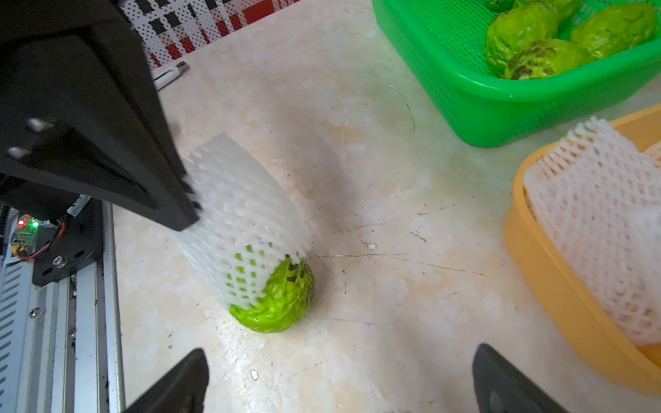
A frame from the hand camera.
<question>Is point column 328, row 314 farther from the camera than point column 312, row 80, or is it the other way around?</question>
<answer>Point column 312, row 80</answer>
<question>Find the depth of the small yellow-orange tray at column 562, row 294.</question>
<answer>Around 17.3 centimeters</answer>
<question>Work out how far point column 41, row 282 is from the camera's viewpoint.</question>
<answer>Around 29.0 centimeters</answer>
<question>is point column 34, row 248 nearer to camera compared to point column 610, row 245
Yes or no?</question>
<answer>No</answer>
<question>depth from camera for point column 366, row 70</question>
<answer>Around 39.6 centimeters</answer>
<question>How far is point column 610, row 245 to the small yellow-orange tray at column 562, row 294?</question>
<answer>Around 4.7 centimeters</answer>
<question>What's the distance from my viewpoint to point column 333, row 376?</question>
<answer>Around 20.8 centimeters</answer>
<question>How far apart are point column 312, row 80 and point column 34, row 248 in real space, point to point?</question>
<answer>Around 39.4 centimeters</answer>
